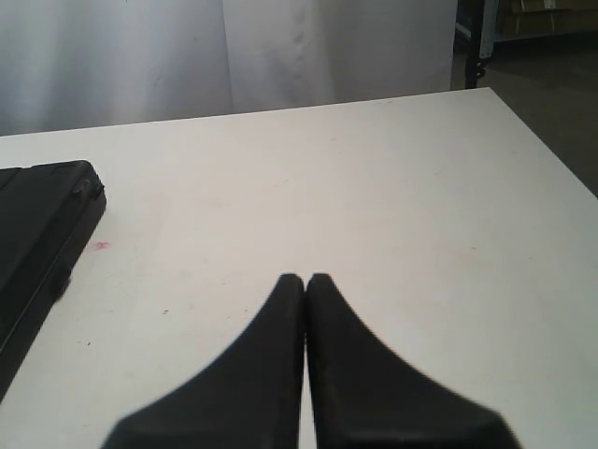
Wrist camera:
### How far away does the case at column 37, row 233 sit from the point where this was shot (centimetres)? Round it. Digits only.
38

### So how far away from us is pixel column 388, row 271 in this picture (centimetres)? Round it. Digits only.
38

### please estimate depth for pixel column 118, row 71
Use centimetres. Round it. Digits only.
80

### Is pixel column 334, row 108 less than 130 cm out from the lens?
yes

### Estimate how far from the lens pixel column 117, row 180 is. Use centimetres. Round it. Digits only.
55

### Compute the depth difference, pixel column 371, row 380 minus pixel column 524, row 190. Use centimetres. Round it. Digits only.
-39

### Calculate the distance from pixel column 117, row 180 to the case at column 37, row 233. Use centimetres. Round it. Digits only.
18

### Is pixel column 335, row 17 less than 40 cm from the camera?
no

